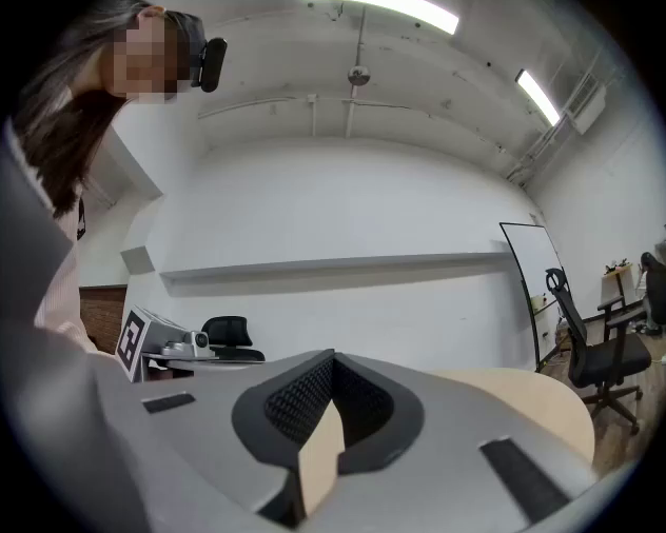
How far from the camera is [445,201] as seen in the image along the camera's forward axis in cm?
126.0

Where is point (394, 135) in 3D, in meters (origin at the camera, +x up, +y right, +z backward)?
(1.606, 0.749, -1.544)

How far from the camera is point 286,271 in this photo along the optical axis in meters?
1.035

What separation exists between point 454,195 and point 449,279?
3.000 feet

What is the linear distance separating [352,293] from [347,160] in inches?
47.64

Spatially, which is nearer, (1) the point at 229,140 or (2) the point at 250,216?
(2) the point at 250,216

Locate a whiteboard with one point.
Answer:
[529,281]

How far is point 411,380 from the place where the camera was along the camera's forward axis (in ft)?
0.218

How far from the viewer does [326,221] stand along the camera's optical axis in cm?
104.6

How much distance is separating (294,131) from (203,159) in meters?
1.049

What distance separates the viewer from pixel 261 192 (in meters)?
1.112

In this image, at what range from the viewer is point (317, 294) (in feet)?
3.336

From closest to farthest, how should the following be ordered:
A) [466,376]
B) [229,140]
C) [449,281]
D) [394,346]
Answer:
[466,376], [394,346], [449,281], [229,140]

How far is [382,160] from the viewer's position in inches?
54.64

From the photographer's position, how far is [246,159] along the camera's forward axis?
1.265m

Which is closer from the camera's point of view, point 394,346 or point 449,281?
point 394,346

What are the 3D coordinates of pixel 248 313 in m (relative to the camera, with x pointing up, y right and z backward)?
(-0.303, -0.547, -0.937)

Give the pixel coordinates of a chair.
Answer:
[590,354]

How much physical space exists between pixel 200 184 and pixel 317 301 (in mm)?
1490
